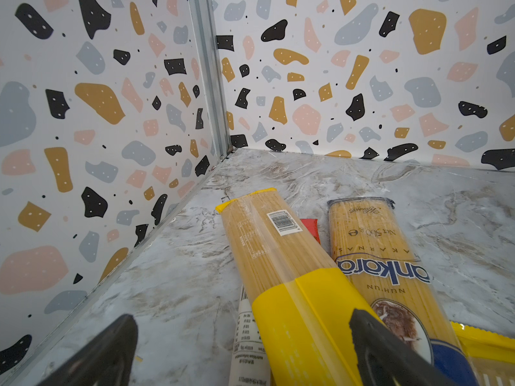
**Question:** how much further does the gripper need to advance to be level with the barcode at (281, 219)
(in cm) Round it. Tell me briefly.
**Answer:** 14 cm from the fingertips.

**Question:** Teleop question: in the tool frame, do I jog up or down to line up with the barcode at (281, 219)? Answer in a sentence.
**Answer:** You'd move down.

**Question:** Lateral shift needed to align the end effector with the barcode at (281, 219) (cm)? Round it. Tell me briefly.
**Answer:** Approximately 4 cm right.

